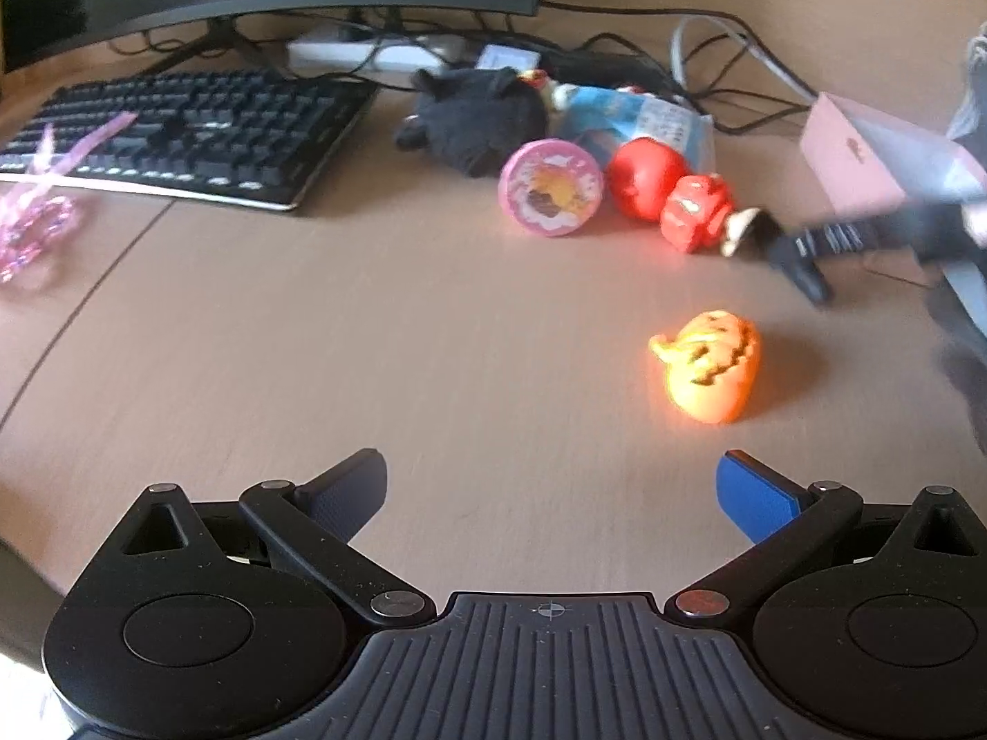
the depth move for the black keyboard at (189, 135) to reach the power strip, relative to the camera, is farther
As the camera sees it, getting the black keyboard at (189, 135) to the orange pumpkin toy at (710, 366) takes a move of 12.7 inches right, 6.0 inches down and 2.7 inches back.
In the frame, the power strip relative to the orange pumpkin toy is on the left.
